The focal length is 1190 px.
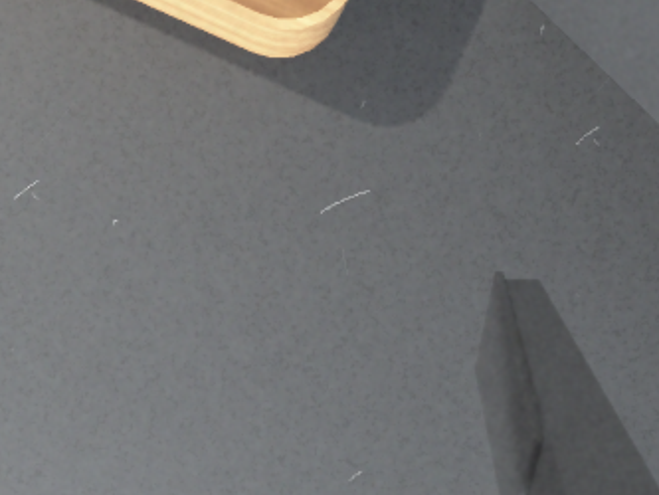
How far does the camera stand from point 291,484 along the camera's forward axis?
0.35 meters

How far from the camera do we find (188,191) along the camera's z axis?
1.136 feet

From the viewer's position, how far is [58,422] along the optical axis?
345 millimetres

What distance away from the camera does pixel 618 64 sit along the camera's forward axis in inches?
13.40

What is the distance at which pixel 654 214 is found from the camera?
35.7cm

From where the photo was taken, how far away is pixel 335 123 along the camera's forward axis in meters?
0.35

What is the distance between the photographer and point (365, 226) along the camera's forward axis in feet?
1.15

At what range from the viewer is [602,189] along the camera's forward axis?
0.36 m
